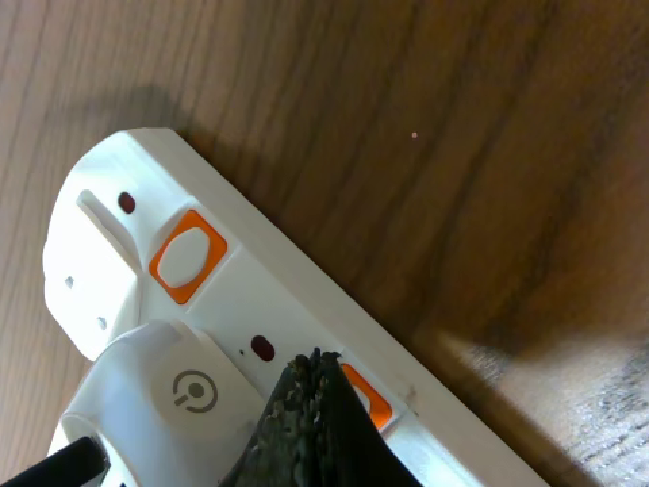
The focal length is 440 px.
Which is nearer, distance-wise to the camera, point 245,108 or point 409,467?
point 409,467

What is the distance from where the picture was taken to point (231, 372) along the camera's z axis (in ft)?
0.320

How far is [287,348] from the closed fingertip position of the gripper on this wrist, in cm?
1.3

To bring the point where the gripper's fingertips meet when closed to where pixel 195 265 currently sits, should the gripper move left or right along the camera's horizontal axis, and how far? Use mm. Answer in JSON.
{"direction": "left", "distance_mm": 27}

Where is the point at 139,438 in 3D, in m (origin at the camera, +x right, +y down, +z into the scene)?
(-0.035, 0.037, 0.080)

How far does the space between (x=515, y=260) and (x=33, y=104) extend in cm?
18.7

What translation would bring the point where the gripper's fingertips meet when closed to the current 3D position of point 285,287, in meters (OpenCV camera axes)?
(-0.003, -0.024, 0.011)

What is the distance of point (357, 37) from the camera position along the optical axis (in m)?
0.102

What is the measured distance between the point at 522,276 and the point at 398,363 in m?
0.034

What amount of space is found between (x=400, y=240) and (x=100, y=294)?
8.8 centimetres

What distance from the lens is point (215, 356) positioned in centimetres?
9.7

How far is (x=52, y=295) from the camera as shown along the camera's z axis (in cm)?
13.9

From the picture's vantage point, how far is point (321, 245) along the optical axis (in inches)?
4.69

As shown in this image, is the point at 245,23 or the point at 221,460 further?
the point at 245,23

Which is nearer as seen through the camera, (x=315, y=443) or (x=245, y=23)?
(x=315, y=443)

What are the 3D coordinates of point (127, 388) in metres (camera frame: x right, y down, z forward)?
(-0.038, 0.028, 0.083)

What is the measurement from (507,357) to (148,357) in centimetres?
7.9

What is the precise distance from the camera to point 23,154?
183 millimetres

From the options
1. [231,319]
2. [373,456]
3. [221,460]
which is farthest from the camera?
[231,319]

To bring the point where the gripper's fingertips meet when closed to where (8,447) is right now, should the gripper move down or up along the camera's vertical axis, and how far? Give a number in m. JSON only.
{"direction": "down", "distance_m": 0.101}

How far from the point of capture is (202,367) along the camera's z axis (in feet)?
0.301

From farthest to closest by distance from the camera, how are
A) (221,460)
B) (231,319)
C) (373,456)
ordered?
(231,319) → (221,460) → (373,456)

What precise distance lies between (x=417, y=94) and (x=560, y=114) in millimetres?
29

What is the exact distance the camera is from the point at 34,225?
0.193 metres

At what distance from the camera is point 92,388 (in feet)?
0.286

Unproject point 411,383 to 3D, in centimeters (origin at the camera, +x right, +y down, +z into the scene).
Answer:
(2.0, 3.2, 10.3)

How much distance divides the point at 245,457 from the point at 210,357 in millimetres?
37
